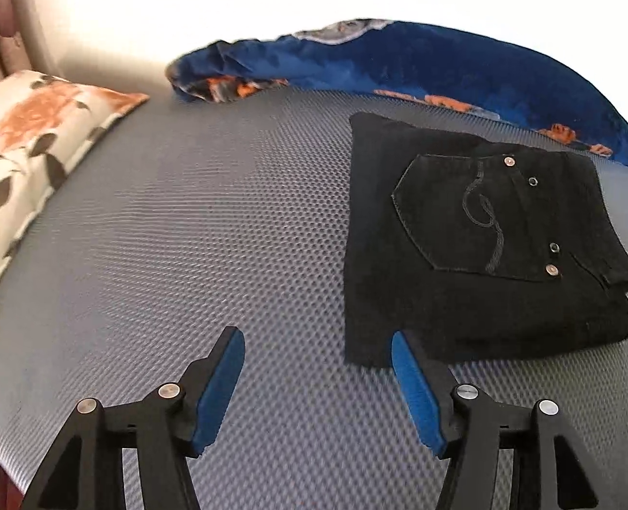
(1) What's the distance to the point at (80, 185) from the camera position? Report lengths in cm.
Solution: About 29.1 cm from the camera.
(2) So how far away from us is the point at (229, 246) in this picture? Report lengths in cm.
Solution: The camera is 21.9 cm from the point at (229, 246).
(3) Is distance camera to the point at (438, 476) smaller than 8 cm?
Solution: nope
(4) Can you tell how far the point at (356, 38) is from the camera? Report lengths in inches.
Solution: Estimated at 10.5 in.
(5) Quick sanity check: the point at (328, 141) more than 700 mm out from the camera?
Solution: nope
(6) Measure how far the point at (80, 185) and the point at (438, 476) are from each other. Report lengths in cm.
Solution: About 45.4 cm, straight-line.
